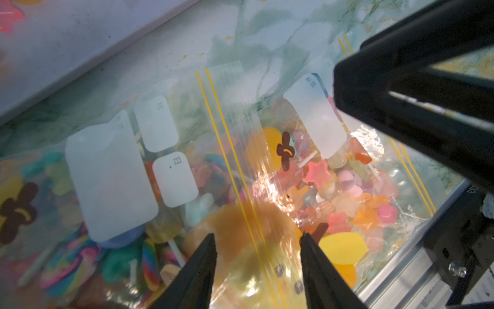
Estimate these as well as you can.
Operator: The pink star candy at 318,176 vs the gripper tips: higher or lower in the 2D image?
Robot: Higher
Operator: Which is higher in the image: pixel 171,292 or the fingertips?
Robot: The fingertips
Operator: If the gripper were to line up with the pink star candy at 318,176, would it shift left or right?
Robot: Right
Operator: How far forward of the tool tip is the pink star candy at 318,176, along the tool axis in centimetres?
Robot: 4.8 centimeters
